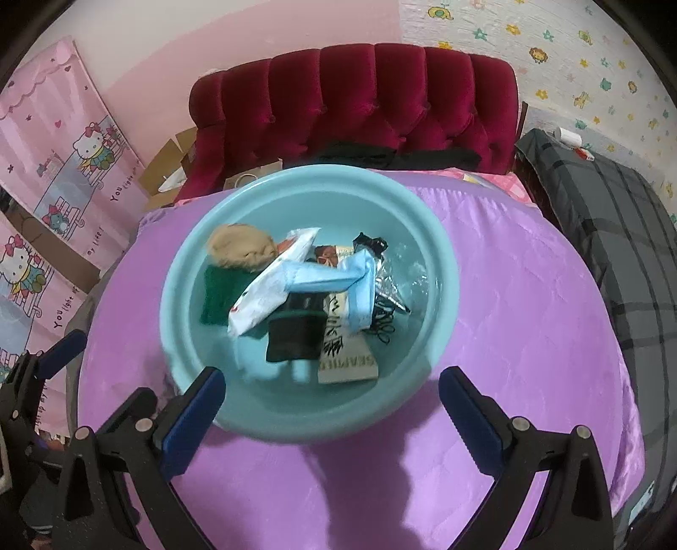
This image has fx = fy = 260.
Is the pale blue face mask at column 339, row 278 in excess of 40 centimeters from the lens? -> no
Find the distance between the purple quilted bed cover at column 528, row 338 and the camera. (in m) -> 0.225 meters
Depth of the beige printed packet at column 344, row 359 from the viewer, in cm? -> 23.7 centimeters
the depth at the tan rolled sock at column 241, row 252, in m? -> 0.233 meters
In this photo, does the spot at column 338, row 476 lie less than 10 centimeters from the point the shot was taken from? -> no
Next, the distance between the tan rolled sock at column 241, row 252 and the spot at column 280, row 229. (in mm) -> 84 millimeters
